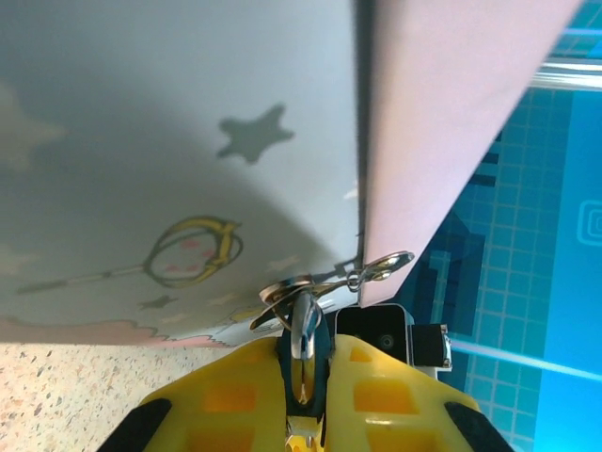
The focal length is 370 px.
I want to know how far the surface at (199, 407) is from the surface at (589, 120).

Roughly 803 millimeters.

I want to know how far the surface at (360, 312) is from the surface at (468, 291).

Roughly 488 millimeters.

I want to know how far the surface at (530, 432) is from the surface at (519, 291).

Roughly 219 millimeters.

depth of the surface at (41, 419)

Roughly 147 millimeters from the viewpoint.

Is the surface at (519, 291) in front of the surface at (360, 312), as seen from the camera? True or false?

False.

